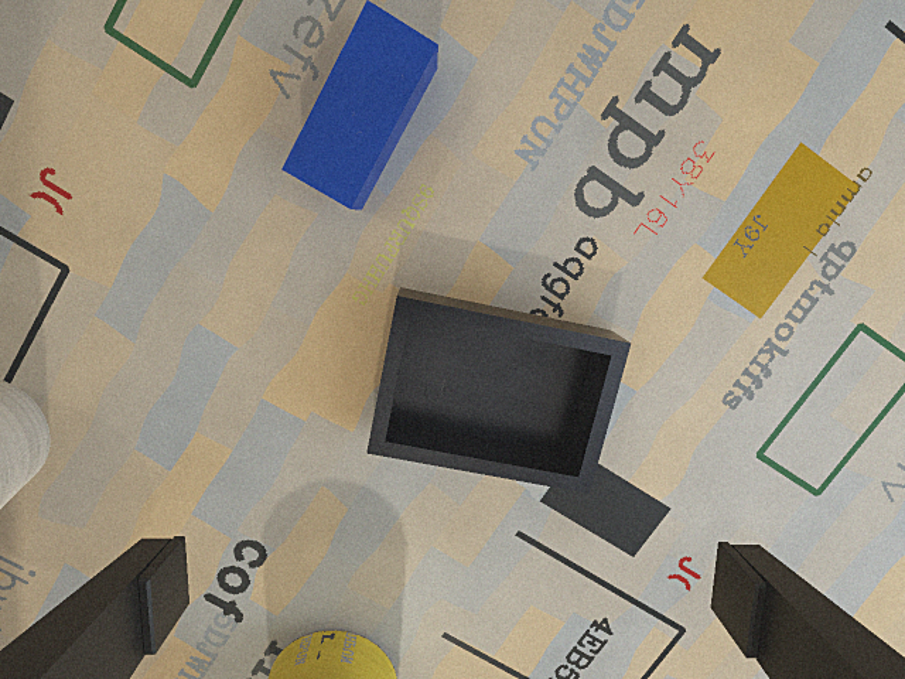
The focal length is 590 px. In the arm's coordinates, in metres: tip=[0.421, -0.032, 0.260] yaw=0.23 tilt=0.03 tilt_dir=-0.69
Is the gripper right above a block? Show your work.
Block: pixel (364, 108)
Where the gripper would land: (440, 358)
Gap right in the picture ≈ -0.035 m
Gap up in the picture ≈ 0.115 m
Picture right, in the arm's axes = (cos(yaw), sin(yaw)) = (cos(0.23), sin(0.23)) = (0.974, 0.228)
Picture up, in the arm's axes = (-sin(yaw), cos(yaw)) = (-0.228, 0.974)
Move = gap right * picture right + gap up * picture up = -0.035 * (0.974, 0.228) + 0.115 * (-0.228, 0.974) = (-0.060, 0.104) m
Goal = tip + move = (0.421, -0.032) + (-0.060, 0.104) = (0.361, 0.072) m
Length of the move = sqrt((-0.060)^2 + 0.104^2) = 0.120 m
Lined up (within 0.02 m)? 0.120 >= 0.02, so no
